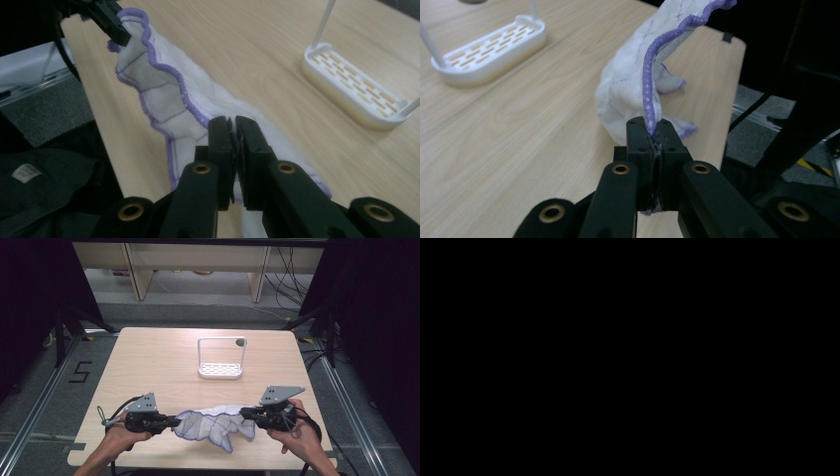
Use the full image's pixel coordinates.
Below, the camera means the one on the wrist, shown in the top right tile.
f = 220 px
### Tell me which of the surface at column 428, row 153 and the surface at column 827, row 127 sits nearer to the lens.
the surface at column 428, row 153

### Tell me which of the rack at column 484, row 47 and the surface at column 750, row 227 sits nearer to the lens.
the surface at column 750, row 227

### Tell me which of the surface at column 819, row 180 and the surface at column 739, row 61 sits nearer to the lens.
the surface at column 739, row 61

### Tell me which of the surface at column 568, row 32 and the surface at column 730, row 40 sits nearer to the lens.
the surface at column 568, row 32

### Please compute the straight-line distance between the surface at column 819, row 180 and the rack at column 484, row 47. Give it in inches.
~57.9 inches

